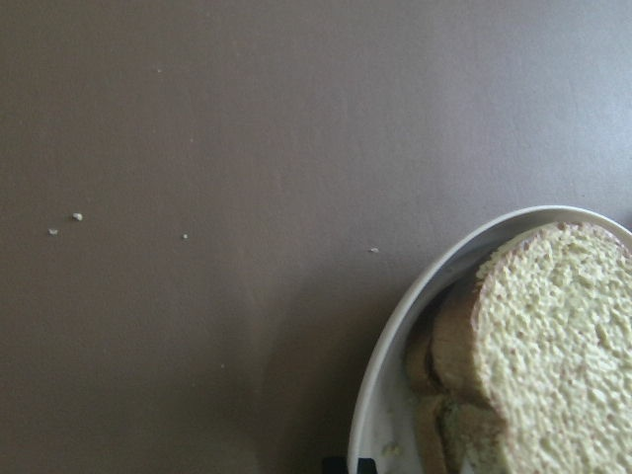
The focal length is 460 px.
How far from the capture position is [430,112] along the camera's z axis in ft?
0.708

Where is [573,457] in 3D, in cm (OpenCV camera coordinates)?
(8.5, 7.2, 15.1)

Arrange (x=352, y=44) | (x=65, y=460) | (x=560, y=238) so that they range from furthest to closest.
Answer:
(x=352, y=44) > (x=560, y=238) > (x=65, y=460)

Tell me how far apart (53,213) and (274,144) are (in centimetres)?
8.3

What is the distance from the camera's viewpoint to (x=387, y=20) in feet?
0.701

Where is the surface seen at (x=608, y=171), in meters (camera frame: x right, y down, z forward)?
(0.164, -0.038, 0.257)

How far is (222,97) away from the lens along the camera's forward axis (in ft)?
0.589

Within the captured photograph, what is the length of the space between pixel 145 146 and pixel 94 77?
0.030m

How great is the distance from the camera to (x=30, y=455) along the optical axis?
0.142m

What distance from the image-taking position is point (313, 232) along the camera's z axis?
0.611 feet

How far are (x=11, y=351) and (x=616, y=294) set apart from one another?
0.215m

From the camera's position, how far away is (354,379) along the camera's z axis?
18.5cm

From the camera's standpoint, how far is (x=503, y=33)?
0.240 metres

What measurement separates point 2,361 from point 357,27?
18.9 centimetres

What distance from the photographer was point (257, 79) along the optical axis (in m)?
0.186

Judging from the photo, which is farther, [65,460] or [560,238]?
[560,238]

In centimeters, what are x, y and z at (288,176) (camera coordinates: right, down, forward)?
(-1.1, -2.6, 18.6)

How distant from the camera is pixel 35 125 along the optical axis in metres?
0.154

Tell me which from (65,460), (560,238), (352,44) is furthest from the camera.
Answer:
(352,44)

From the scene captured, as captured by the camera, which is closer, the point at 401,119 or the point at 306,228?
the point at 306,228

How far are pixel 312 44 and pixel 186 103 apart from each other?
0.062m

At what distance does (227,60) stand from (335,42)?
50mm
